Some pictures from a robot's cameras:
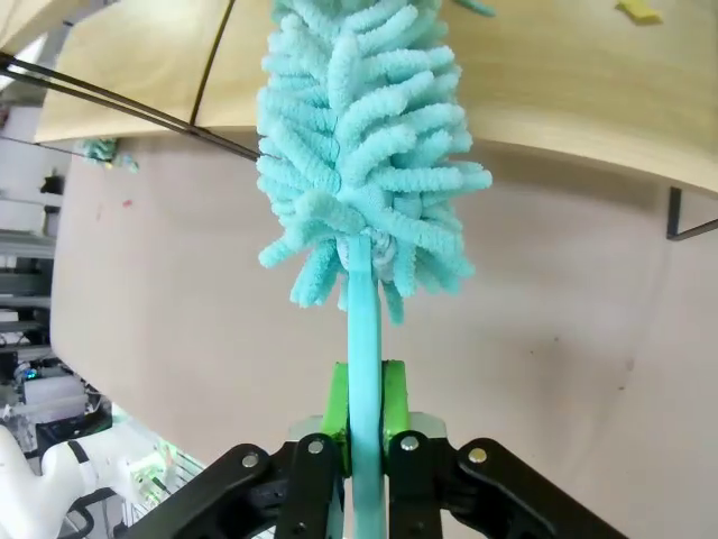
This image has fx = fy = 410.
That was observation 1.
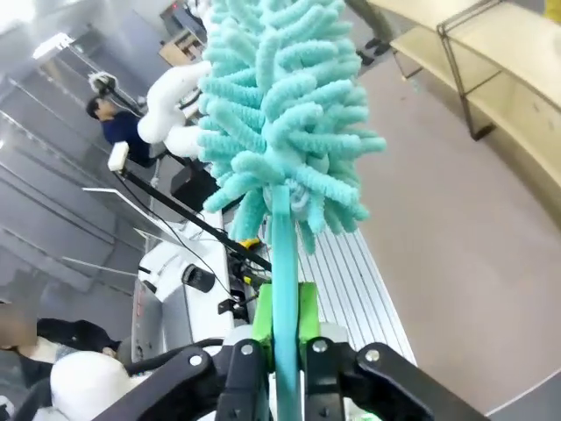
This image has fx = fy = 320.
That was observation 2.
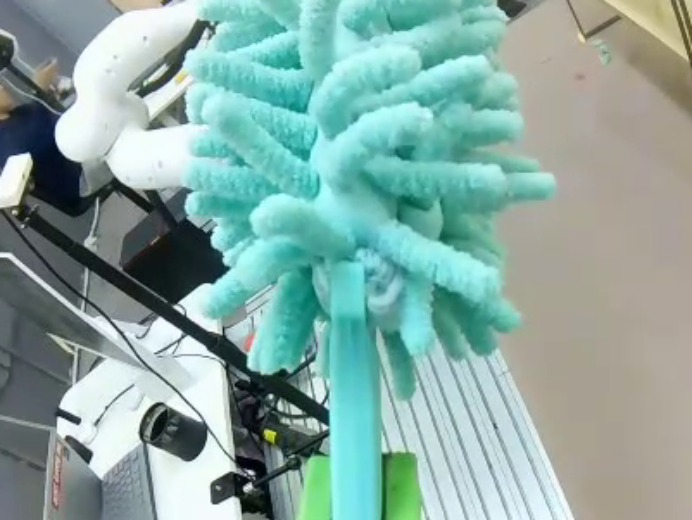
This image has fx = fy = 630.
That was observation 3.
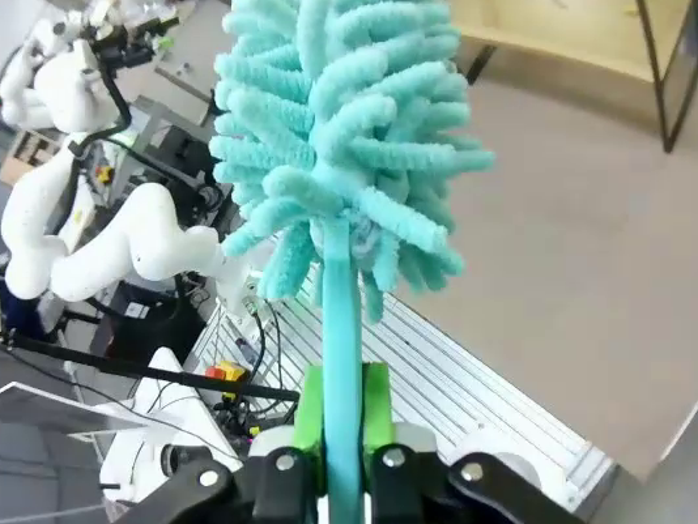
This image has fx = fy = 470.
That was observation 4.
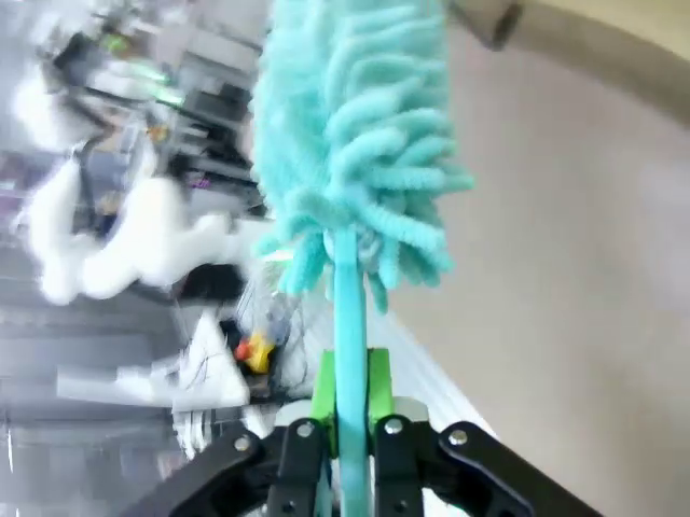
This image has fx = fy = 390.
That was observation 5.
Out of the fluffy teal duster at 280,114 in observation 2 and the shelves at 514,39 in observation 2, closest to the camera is the fluffy teal duster.
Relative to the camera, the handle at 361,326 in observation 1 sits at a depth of 11.8cm.
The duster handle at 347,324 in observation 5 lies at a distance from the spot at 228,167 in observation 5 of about 238.3cm.
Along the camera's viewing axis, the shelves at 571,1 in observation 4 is 54.7cm out.
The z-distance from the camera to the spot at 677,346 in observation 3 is 65.1cm.
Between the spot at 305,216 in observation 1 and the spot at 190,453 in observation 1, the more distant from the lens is the spot at 190,453 in observation 1.
